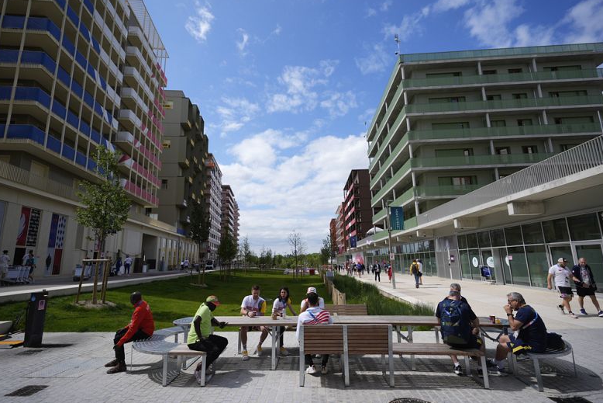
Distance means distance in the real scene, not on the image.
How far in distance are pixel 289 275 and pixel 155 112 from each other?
3151cm

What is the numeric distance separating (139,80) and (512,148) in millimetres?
44842

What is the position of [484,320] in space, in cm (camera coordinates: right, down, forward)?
(361, 233, 609)

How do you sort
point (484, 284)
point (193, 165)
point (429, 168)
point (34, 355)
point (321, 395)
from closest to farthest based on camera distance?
point (321, 395), point (34, 355), point (484, 284), point (429, 168), point (193, 165)

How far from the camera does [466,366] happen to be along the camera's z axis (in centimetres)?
522

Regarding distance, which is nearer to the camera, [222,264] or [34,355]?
[34,355]

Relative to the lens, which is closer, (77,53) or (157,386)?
(157,386)

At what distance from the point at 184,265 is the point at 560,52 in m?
57.2

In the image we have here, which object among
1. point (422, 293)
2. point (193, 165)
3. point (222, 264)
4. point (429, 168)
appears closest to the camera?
point (422, 293)

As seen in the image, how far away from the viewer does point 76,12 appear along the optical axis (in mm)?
27064

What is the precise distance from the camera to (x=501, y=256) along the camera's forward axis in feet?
66.6

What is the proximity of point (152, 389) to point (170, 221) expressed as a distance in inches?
2119

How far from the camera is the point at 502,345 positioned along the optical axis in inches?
203

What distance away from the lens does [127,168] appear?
3654 centimetres

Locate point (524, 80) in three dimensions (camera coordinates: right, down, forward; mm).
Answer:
(24908, -13502, 34425)

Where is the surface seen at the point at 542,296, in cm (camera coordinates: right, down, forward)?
(1125, 441, 1440)

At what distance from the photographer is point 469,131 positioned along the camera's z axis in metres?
33.5

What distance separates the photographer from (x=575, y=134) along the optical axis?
33003 mm

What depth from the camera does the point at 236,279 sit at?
1452 inches

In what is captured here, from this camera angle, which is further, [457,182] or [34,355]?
[457,182]

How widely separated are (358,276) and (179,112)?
44.3 metres

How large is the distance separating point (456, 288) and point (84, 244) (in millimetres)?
29819

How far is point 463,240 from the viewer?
2518cm
